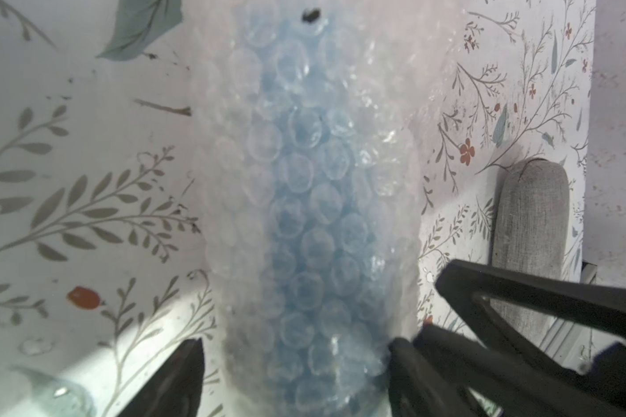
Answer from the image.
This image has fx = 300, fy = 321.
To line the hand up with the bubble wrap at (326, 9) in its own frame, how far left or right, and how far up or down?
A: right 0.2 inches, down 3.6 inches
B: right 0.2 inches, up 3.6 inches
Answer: B
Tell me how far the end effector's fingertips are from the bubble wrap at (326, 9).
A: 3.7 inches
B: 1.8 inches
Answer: A
